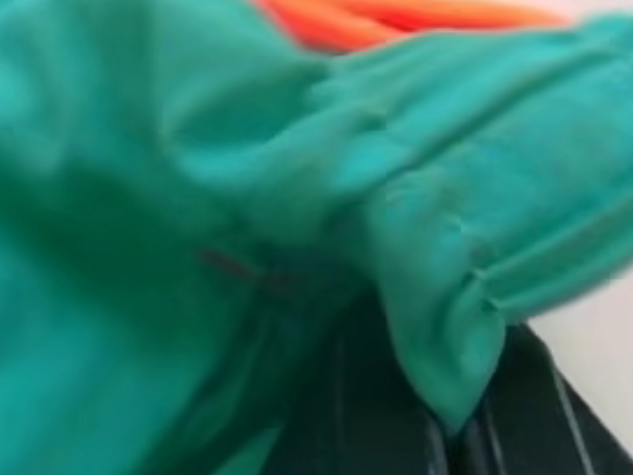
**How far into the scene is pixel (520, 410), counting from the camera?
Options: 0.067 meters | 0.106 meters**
0.067 meters

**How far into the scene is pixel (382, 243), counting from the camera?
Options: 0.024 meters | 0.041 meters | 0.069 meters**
0.069 meters

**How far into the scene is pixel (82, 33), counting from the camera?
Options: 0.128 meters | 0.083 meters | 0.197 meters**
0.083 meters

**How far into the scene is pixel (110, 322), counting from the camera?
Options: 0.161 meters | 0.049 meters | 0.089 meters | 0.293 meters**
0.089 meters

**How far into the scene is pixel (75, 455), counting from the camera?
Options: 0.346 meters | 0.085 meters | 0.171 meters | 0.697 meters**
0.085 meters

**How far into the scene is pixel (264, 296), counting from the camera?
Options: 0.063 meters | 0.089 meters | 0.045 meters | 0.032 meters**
0.089 meters

